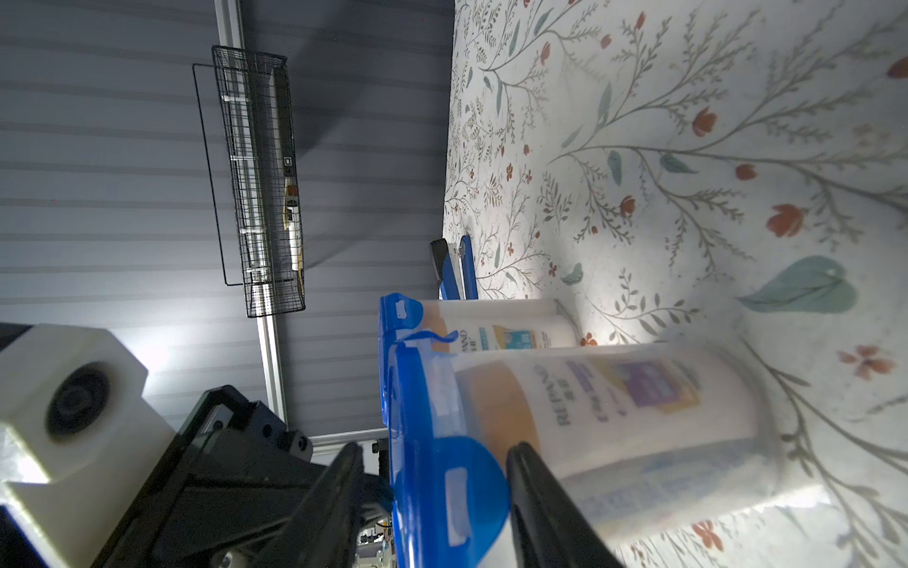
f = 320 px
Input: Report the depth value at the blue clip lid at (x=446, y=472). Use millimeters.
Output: Estimated at 88 mm.
